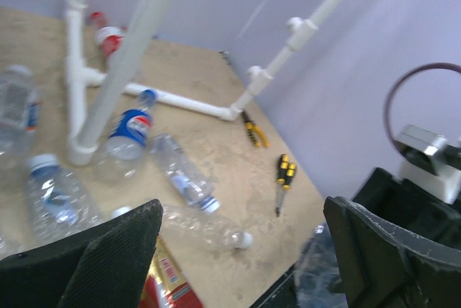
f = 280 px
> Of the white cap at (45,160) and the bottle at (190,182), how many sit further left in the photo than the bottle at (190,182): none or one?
one
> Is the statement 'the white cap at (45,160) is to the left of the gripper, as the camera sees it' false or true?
true
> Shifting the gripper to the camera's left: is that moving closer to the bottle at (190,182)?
yes
